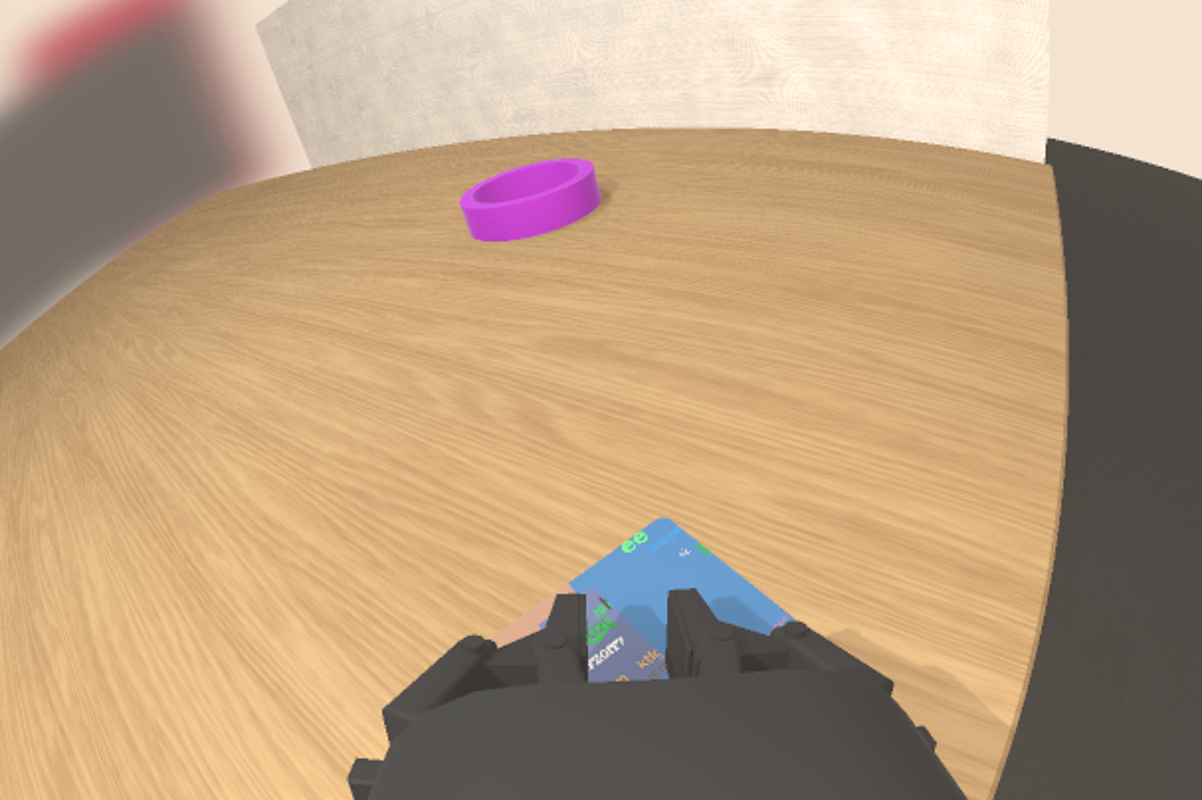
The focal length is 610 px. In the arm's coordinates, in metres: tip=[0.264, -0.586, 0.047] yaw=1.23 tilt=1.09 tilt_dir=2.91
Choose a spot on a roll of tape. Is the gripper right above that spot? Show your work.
Roll of tape: pixel (535, 208)
Where the gripper would land if lowered straight down: (634, 652)
Error right in the picture ≈ -0.031 m
Error up in the picture ≈ 0.289 m
Picture right, in the arm's axes = (cos(yaw), sin(yaw)) = (cos(1.23), sin(1.23)) = (0.334, 0.942)
Picture up, in the arm's axes = (-sin(yaw), cos(yaw)) = (-0.942, 0.334)
Move = error right × picture right + error up × picture up = -0.031 × (0.334, 0.942) + 0.289 × (-0.942, 0.334) = (-0.283, 0.067) m
New position = tip + move = (0.264, -0.586) + (-0.283, 0.067) = (-0.019, -0.519) m
Distance to move = √((-0.283)² + 0.067²) = 0.291 m
Lined up (within 0.02 m)? 0.291 ≥ 0.02, so no
